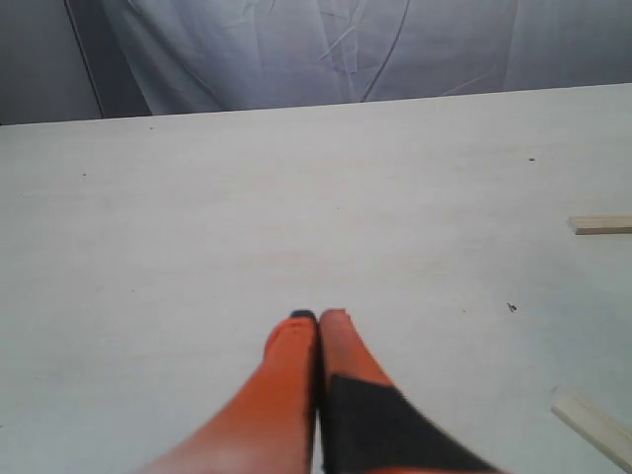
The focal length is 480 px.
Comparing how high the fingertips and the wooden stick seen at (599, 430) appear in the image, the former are higher.
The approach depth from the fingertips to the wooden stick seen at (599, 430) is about 0.11 meters.
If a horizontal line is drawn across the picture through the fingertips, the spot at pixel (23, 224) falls above it.
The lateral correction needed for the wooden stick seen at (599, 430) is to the right.
